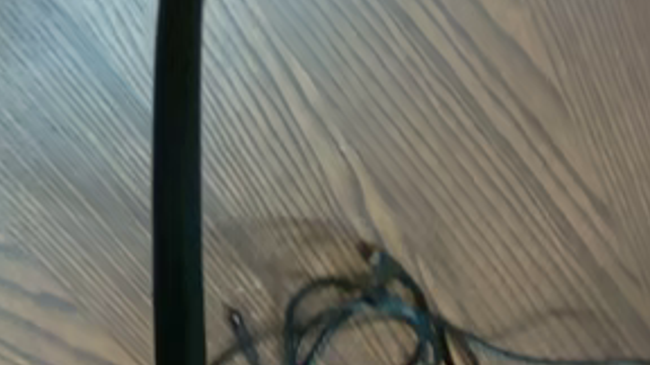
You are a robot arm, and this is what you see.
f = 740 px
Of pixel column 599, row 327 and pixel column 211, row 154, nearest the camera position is pixel column 211, row 154.
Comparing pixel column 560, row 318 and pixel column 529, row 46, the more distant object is pixel column 560, row 318.
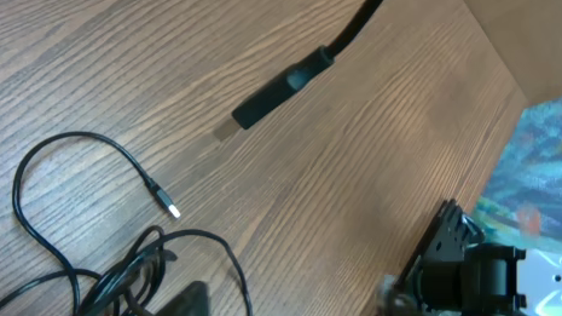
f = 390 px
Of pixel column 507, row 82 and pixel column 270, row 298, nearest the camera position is pixel column 270, row 298.
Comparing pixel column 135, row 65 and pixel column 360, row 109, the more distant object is pixel column 360, row 109.
